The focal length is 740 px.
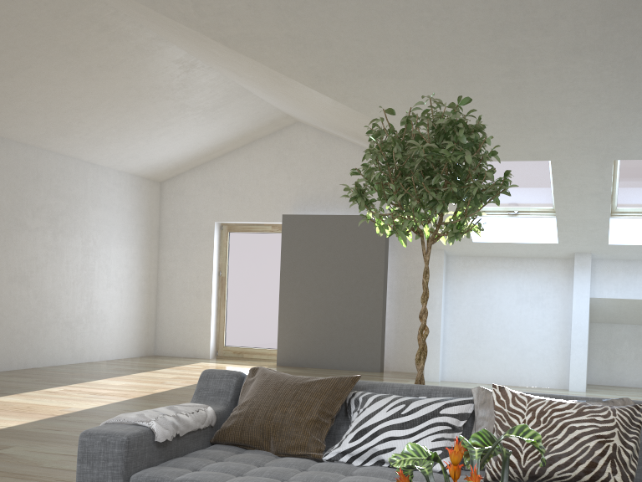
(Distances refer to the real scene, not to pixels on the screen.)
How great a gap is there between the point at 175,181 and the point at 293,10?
6.55 meters

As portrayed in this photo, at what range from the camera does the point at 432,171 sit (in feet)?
10.9

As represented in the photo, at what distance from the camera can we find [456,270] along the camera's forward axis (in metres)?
9.63

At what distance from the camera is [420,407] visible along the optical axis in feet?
9.30

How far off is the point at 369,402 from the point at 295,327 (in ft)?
26.5

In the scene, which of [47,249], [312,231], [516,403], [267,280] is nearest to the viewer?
[516,403]

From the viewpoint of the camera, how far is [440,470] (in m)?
2.63

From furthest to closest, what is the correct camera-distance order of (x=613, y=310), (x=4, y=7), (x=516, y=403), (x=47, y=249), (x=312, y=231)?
(x=312, y=231) → (x=47, y=249) → (x=613, y=310) → (x=4, y=7) → (x=516, y=403)

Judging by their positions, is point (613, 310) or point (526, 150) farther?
point (613, 310)

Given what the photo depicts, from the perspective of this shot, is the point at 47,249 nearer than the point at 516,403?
No

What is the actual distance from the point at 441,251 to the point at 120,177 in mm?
4948

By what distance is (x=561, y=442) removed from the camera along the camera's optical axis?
2436mm

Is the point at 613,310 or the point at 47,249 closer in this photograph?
the point at 613,310

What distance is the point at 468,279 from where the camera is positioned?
956 cm

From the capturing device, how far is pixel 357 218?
1076cm

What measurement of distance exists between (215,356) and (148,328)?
3.69 feet

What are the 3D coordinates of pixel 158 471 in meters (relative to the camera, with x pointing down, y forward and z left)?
(0.81, 2.60, 0.57)

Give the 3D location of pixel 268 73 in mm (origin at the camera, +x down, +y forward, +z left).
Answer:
(-1565, 7243, 478)

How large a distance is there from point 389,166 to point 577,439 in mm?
1543

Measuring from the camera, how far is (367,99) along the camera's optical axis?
22.8ft

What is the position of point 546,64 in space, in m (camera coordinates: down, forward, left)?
(-1.44, 6.04, -1.84)

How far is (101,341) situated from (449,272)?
5.09 meters

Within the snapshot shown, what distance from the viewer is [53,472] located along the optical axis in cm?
425
